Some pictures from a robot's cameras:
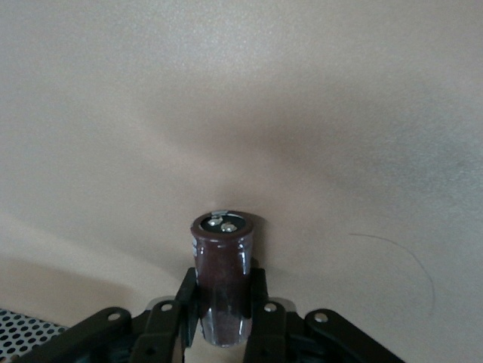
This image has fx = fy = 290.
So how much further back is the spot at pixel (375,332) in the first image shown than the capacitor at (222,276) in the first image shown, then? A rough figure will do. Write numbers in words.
three centimetres

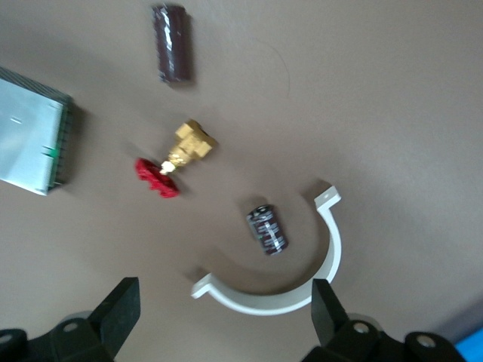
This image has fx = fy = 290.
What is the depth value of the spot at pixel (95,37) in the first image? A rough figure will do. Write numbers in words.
thirteen centimetres

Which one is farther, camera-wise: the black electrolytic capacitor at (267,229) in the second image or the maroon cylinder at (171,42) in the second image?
the black electrolytic capacitor

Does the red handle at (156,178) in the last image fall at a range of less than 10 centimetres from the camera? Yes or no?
no

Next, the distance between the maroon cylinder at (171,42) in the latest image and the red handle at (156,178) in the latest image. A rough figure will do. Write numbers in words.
twelve centimetres

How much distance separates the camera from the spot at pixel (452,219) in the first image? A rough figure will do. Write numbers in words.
fourteen centimetres

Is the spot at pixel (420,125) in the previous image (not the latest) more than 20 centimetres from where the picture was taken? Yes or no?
no

